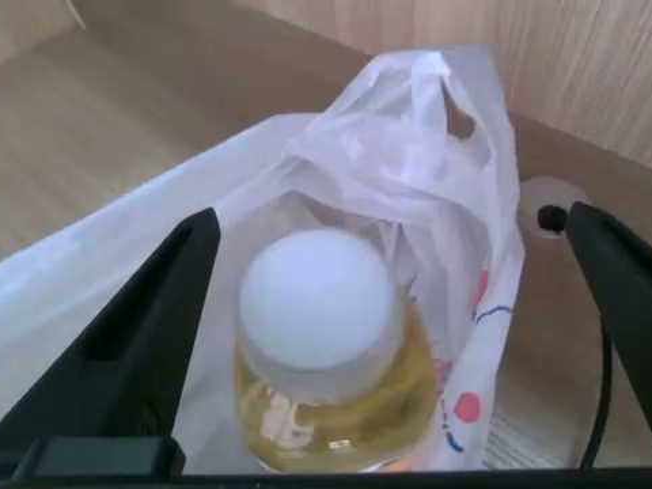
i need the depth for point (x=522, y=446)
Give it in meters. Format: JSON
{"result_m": 0.217}
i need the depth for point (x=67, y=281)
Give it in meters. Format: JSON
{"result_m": 0.207}
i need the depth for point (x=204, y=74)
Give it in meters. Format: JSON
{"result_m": 0.460}
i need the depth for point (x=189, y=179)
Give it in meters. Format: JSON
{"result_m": 0.227}
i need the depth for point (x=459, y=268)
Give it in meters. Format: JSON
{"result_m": 0.239}
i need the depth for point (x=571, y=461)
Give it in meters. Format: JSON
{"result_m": 0.212}
